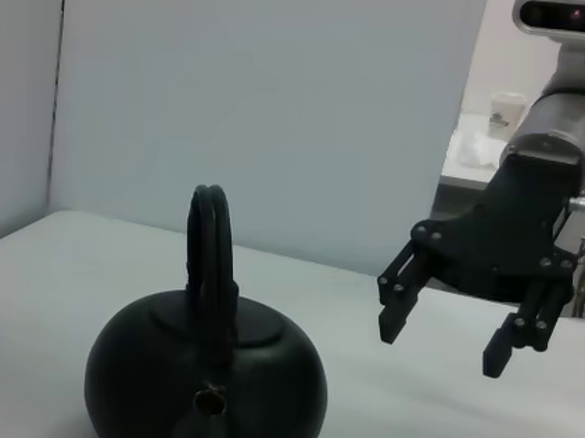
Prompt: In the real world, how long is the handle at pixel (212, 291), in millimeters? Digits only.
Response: 83

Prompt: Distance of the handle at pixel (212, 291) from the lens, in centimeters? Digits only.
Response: 40.4

